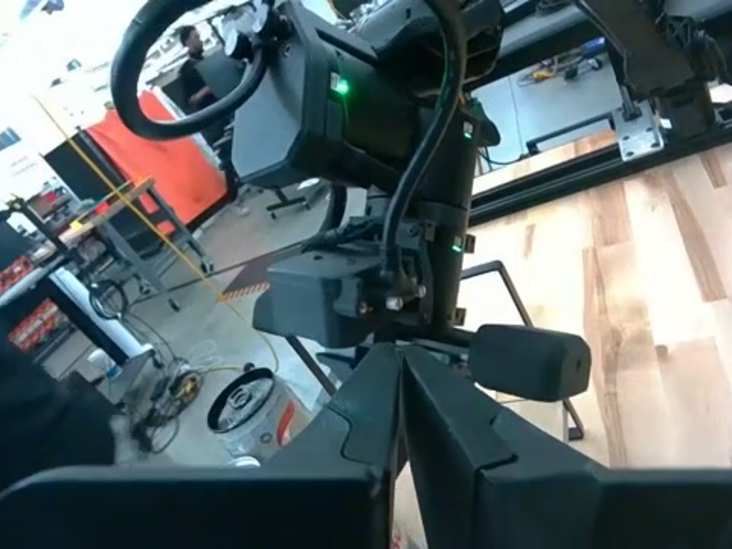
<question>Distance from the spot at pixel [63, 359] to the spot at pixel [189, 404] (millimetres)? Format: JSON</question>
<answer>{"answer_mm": 1625}</answer>
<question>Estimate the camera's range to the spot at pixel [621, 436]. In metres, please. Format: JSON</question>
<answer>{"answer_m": 0.387}</answer>
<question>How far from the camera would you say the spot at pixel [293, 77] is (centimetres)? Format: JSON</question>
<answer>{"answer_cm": 19.9}</answer>
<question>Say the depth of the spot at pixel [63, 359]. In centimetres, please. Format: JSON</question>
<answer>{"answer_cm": 368.9}</answer>
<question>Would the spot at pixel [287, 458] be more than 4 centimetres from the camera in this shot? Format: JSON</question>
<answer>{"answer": true}</answer>
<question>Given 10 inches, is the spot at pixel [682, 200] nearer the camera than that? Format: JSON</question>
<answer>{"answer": false}</answer>
